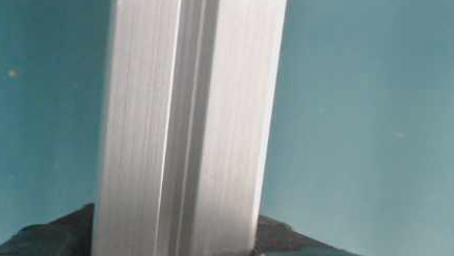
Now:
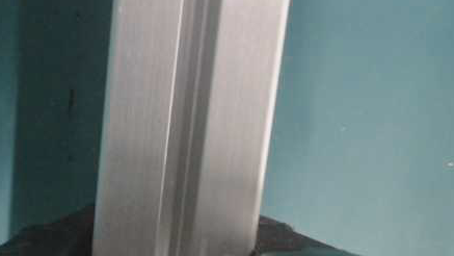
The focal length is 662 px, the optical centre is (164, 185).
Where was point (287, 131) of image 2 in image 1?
[285, 114]
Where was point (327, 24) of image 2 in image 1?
[311, 40]
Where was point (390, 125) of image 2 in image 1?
[356, 109]
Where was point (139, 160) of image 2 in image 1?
moved
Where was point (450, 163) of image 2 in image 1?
[399, 136]
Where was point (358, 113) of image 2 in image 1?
[334, 101]
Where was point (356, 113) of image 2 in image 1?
[332, 101]
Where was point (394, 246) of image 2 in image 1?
[361, 194]
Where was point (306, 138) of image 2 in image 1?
[298, 119]
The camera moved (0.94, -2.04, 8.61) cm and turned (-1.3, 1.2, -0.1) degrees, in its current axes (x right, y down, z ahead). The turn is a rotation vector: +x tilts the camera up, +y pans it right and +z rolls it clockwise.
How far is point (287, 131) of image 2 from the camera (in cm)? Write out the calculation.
Match in image 1: (285, 114)
Lens distortion: small
Corrected for the turn = (285, 114) rotated by (1.3, -1.2, 0.1) degrees = (271, 99)
Parallax in y = 99 - 131 = -32 px
Pixels from centre = 99 - 185 = -86 px
Depth = (focal length * move down - pixels from centre * move ahead) / parallax = (662 * (-2.04) - (-86) * 8.61) / (-32) = (-1350.48 - (-740.46)) / (-32) = -610.02 / (-32) = 19.1 cm
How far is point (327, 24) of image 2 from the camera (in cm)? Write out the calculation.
Match in image 1: (311, 40)
Lens distortion: small
Corrected for the turn = (311, 40) rotated by (1.3, -1.2, 0.1) degrees = (298, 25)
Parallax in x = 298 - 327 = -29 px
Pixels from centre = 298 - 164 = 134 px
Depth = (focal length * move right - pixels from centre * move ahead) / parallax = (662 * 0.94 - 134 * 8.61) / (-29) = (622.28 - 1153.74) / (-29) = -531.46 / (-29) = 18.3 cm
